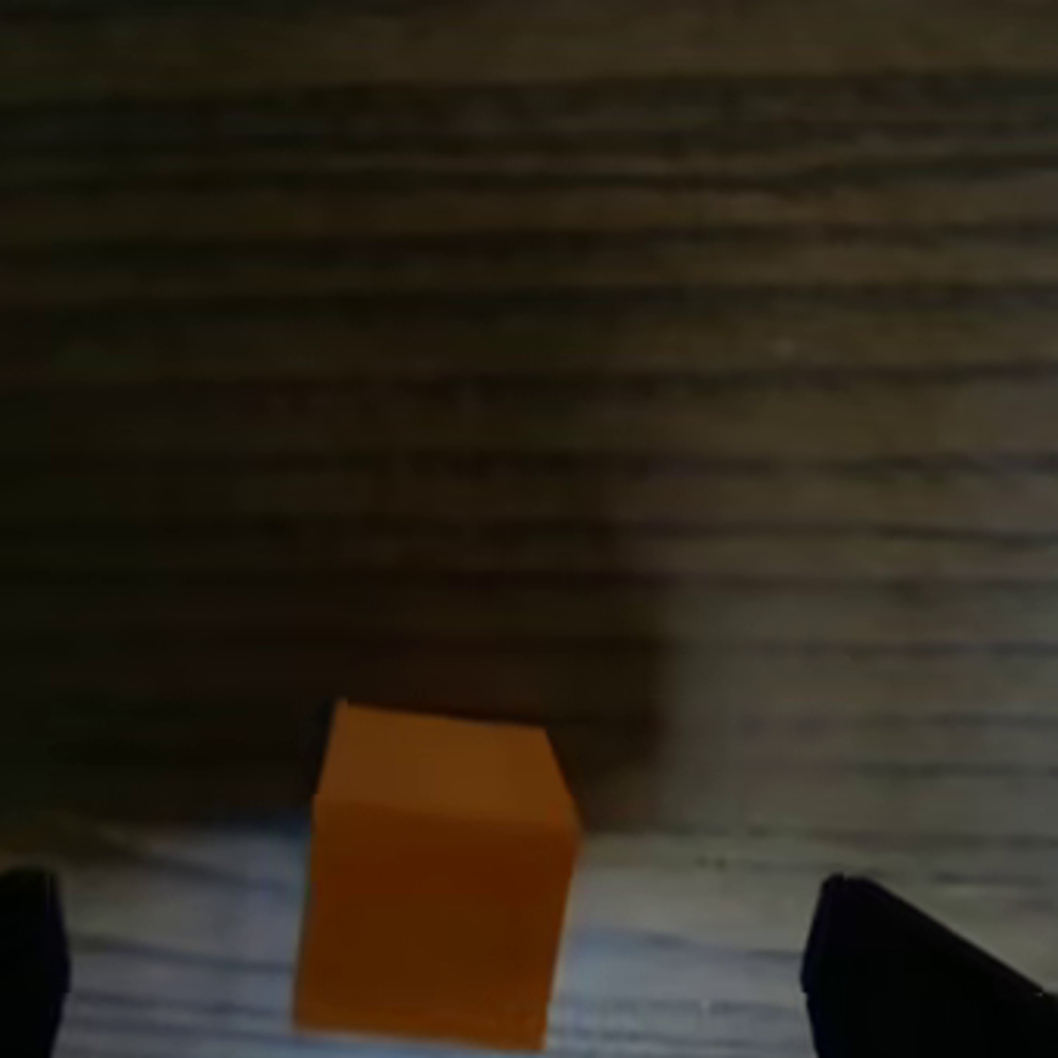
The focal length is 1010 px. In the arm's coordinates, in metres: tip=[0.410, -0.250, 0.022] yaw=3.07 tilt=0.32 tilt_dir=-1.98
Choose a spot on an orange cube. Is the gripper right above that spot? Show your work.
Orange cube: at (432, 879)
Going straight down, the gripper lands at: (425, 911)
Error right in the picture ≈ 0.001 m
Error up in the picture ≈ 0.004 m
Picture right, in the arm's axes = (cos(yaw), sin(yaw)) = (cos(3.07), sin(3.07)) = (-0.997, 0.072)
Picture up, in the arm's axes = (-sin(yaw), cos(yaw)) = (-0.072, -0.997)
Move = error right · picture right + error up · picture up = 0.001 · (-0.997, 0.072) + 0.004 · (-0.072, -0.997) = (-0.001, -0.004) m
Goal = tip + move = (0.410, -0.250) + (-0.001, -0.004) = (0.409, -0.254) m
Length of the move = √((-0.001)² + (-0.004)²) = 0.004 m
Lined up (within 0.02 m)? 0.004 < 0.02, so yes
